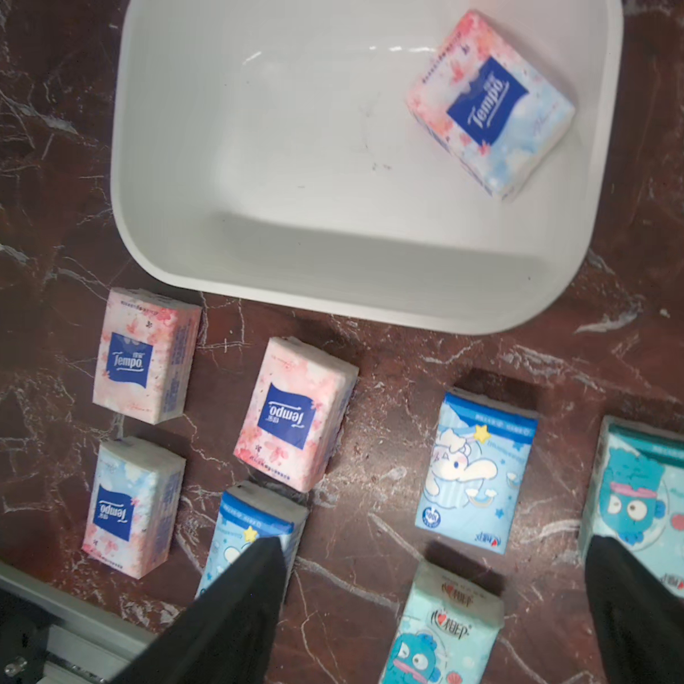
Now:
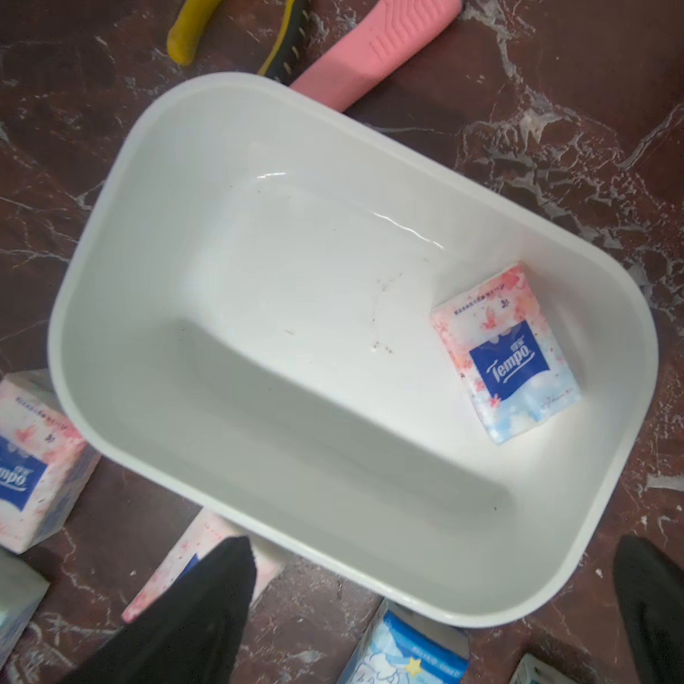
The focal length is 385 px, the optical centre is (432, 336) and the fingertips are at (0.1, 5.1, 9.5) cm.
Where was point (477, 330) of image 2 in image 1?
[448, 88]
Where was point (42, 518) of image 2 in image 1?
[161, 393]
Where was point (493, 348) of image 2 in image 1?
[467, 98]
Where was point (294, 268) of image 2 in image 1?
[290, 131]
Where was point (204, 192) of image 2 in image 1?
[203, 93]
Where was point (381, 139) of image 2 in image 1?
out of view
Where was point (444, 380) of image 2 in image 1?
[444, 173]
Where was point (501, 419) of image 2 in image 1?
[495, 164]
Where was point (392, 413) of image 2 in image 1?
[405, 222]
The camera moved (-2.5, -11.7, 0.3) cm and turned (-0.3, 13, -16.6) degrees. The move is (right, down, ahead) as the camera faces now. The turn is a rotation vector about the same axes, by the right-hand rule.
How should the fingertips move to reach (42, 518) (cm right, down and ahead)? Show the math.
Match in image 1: (161, 393)
Lens distortion: small
With the camera's turn undone = (161, 393) rotated by (0.3, -13, 16.6) degrees = (-3, 291)
Disparity in y = 291 - 518 = -227 px
Pixels from centre = 291 - 336 = -45 px
Depth = (focal length * move down - pixels from centre * move ahead) / disparity = (385 * (-11.7) - (-45) * 0.3) / (-227) = (-4504.5 - (-13.5)) / (-227) = -4491 / (-227) = 19.8 cm
Right of the camera ~ -20.1 cm
Down from the camera ~ 8.7 cm
Offset = (right, down, depth) - fingertips = (-20.1, 8.7, 19.8) - (0.1, 5.1, 9.5) = (-20.2, 3.6, 10.3) cm
Would the fingertips close on that exact spot? no
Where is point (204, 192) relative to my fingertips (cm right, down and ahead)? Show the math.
Match in image 1: (203, 93)
Lens distortion: small
With the camera's turn undone = (203, 93) rotated by (0.3, -13, 16.6) degrees = (165, -27)
Disparity in y = -27 - 192 = -219 px
Pixels from centre = -27 - 336 = -363 px
Depth = (focal length * move down - pixels from centre * move ahead) / disparity = (385 * (-11.7) - (-363) * 0.3) / (-219) = (-4504.5 - (-108.9)) / (-219) = -4395.6 / (-219) = 20.1 cm
Right of the camera ~ -12.0 cm
Down from the camera ~ -7.0 cm
Offset = (right, down, depth) - fingertips = (-12.0, -7.0, 20.1) - (0.1, 5.1, 9.5) = (-12.1, -12.1, 10.6) cm
Would the fingertips close on that exact spot? no
